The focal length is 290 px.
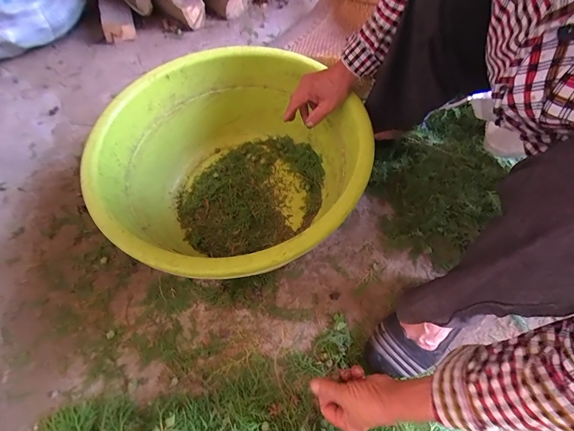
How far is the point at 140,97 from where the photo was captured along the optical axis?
54.2cm

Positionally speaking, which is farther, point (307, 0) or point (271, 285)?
point (307, 0)

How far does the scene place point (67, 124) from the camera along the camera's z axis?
2.478ft

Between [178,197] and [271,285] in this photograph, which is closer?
[271,285]

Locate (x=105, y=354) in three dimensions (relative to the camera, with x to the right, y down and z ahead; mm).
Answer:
(-309, 236, 498)

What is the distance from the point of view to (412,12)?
369 mm

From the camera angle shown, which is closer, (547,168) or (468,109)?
(547,168)

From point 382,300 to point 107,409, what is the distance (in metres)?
0.48

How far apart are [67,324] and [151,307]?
0.14 metres

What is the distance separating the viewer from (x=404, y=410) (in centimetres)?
33.6

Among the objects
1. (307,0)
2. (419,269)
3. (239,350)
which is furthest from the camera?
(307,0)

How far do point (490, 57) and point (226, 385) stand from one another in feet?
1.85

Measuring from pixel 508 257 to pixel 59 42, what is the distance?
1261 mm

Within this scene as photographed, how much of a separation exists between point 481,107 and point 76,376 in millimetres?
826

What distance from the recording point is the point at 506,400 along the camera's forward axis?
277mm

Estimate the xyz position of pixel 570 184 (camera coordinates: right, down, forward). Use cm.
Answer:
(17.8, -2.0, 18.3)

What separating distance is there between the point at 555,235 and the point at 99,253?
0.66 meters

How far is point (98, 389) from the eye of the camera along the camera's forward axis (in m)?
0.47

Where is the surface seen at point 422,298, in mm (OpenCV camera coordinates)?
(148, 91, 320)

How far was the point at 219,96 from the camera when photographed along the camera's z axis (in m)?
0.63

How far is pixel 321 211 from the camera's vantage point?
1.957ft

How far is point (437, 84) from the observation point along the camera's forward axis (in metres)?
0.41

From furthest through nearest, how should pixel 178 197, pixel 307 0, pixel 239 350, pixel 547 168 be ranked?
pixel 307 0, pixel 178 197, pixel 239 350, pixel 547 168
